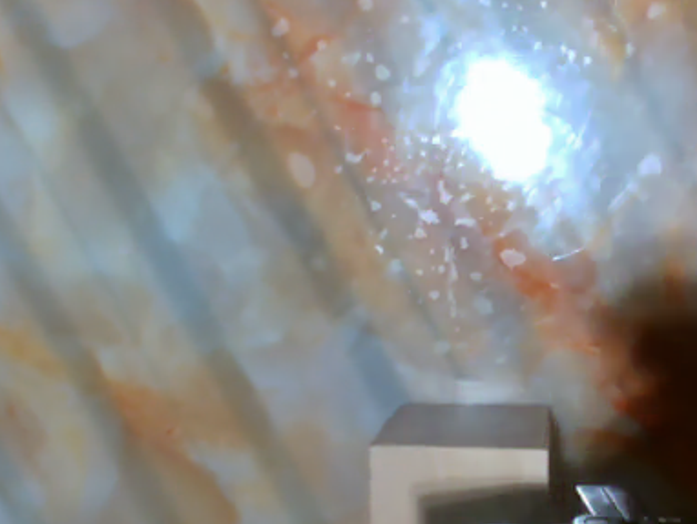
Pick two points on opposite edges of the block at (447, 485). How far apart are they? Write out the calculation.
Physical span ~ 4.7 cm
Endpoints: (371, 485), (550, 485)
Span in pixels = 550 - 371 = 179 px
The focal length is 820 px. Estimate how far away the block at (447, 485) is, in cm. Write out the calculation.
Depth = focal length * physical span / span in pixels = 820 * 4.7 / 179 = 21.5 cm
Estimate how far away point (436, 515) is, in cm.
21.9
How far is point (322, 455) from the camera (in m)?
0.273
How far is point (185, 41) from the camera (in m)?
0.260
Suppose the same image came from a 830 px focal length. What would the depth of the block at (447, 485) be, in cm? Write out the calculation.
Depth = focal length * physical span / span in pixels = 830 * 4.7 / 179 = 21.8 cm
